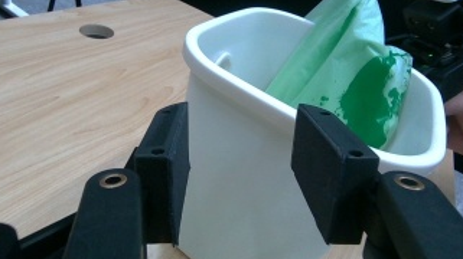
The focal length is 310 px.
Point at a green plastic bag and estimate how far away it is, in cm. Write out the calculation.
Location: (344, 74)
Edge pixels: (309, 32), (407, 86)
Apparent span = √((407 − 309)² + (86 − 32)²) = 112 px
True span ≈ 6.8 cm
Depth = focal length × true span / apparent span = 310 × 6.8 / 112 = 18.8 cm
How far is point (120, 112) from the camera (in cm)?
33.9
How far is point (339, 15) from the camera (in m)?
0.200
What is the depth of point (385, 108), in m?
0.180
